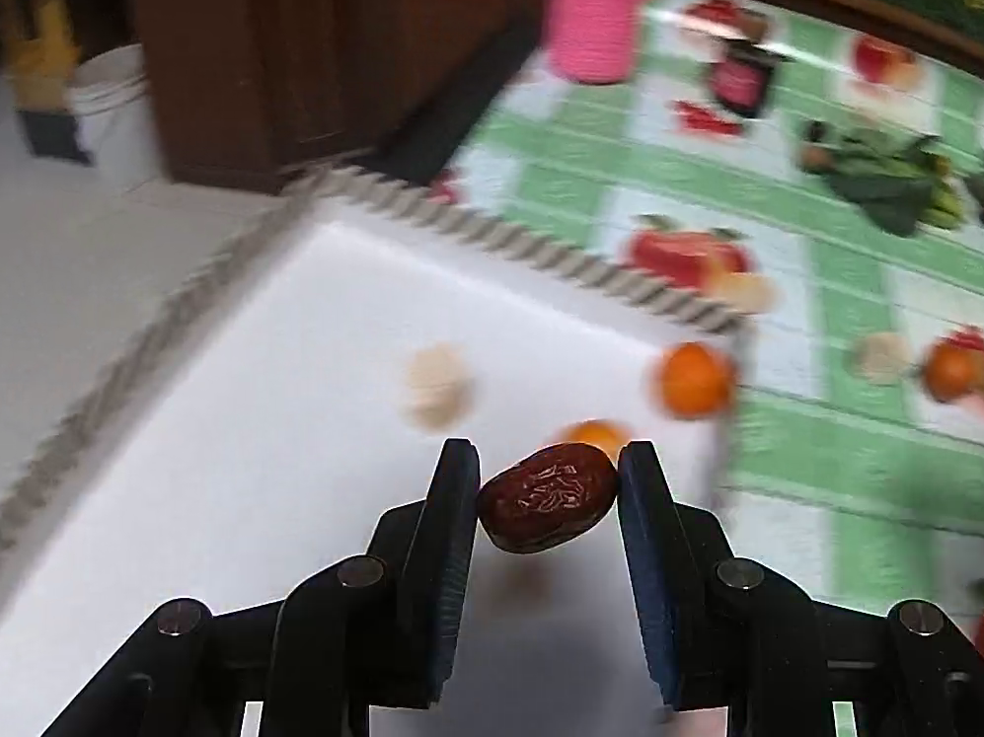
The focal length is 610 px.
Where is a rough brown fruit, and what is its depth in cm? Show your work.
Position in the image: (561, 488)
Edges: (528, 457), (569, 538)
Size in the image = √((569 - 528)² + (538 - 457)²) = 91 px
Actual size ≈ 1.9 cm
Depth = focal length · actual size / size in the image = 610 · 1.9 / 91 = 12.7 cm
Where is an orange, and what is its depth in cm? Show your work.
Position in the image: (692, 377)
Edges: (657, 379), (734, 379)
Size in the image = 734 - 657 = 77 px
Actual size ≈ 3.3 cm
Depth = focal length · actual size / size in the image = 610 · 3.3 / 77 = 26.1 cm
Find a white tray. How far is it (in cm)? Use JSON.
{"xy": [254, 462], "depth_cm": 21.2}
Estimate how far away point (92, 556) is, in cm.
16.6
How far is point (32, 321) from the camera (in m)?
1.13
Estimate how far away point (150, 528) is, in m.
0.18
